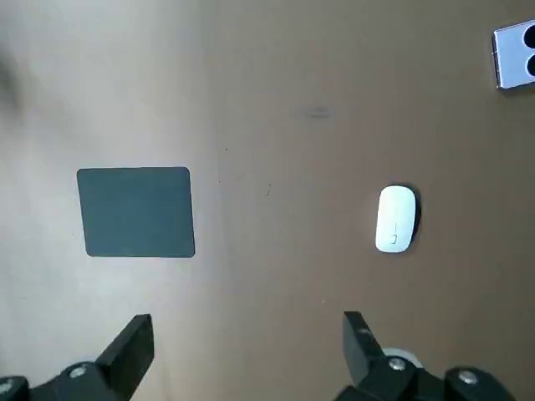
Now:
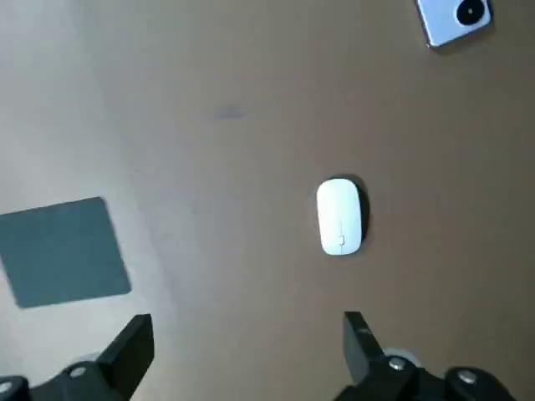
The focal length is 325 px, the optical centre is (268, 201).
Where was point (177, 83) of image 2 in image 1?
[276, 81]
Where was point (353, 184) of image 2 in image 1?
[412, 192]
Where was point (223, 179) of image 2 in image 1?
[299, 169]
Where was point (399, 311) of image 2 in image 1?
[430, 310]
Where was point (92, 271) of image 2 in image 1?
[162, 232]
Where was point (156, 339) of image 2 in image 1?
[207, 303]
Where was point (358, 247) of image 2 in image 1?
[406, 247]
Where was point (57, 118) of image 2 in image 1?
[162, 91]
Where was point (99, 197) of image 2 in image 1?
[184, 167]
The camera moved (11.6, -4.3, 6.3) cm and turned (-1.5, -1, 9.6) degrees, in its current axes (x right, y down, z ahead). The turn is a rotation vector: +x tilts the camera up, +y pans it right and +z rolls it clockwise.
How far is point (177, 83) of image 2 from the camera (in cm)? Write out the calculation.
Match in image 1: (276, 81)
Lens distortion: small
Corrected for the turn = (276, 81) rotated by (1.5, 1, -9.6) degrees = (261, 71)
Shift in x = 261 - 177 = 84 px
Pixels from centre = 261 - 268 = -7 px
Depth = (focal length * move right - pixels from centre * move ahead) / shift = (325 * 11.6 - (-7) * 6.3) / 84 = (3770 - (-44.1)) / 84 = 3814.1 / 84 = 45.4 cm
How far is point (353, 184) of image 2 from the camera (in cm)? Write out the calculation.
Match in image 1: (412, 192)
Lens distortion: small
Corrected for the turn = (412, 192) rotated by (1.5, 1, -9.6) degrees = (415, 159)
Shift in x = 415 - 353 = 62 px
Pixels from centre = 415 - 268 = 147 px
Depth = (focal length * move right - pixels from centre * move ahead) / shift = (325 * 11.6 - 147 * 6.3) / 62 = (3770 - 926.1) / 62 = 2843.9 / 62 = 45.9 cm
